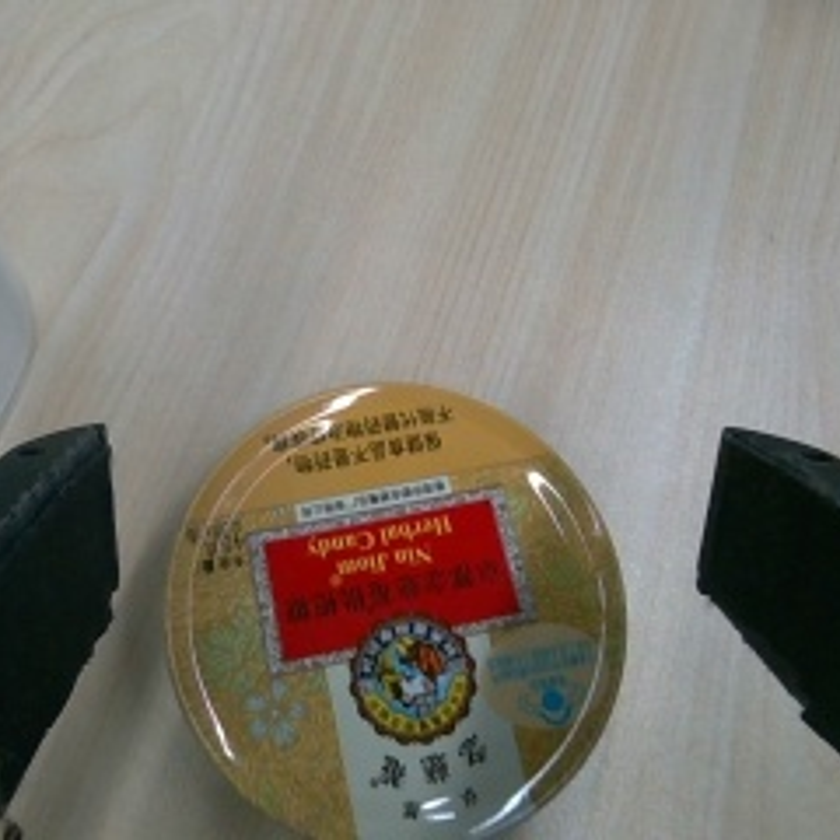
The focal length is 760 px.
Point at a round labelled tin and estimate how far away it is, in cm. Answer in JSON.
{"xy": [397, 603], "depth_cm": 11.5}
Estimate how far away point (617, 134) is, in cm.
17.4
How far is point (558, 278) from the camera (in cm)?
16.1
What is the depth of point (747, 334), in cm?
15.8
